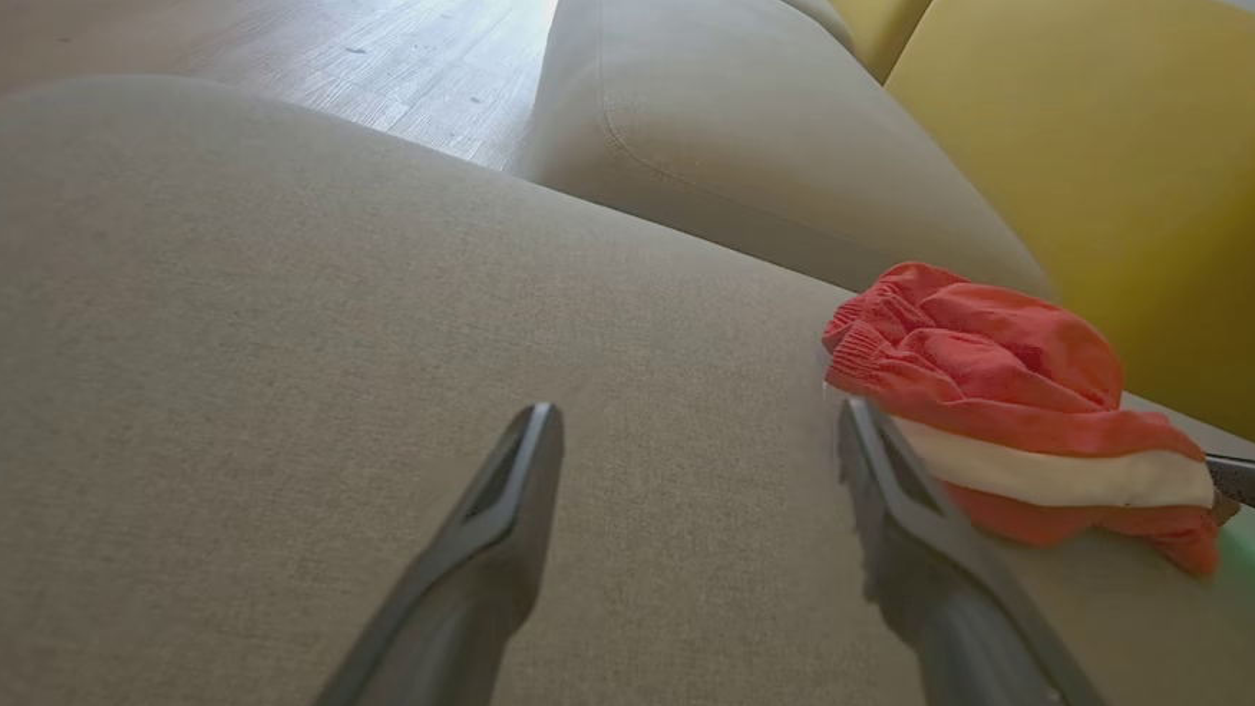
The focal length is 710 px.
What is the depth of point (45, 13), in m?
0.899
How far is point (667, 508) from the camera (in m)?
0.230
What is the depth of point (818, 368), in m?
0.333
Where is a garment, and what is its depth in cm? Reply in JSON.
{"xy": [991, 372], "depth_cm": 28.3}
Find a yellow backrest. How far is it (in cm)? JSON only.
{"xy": [1247, 185], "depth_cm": 65.2}
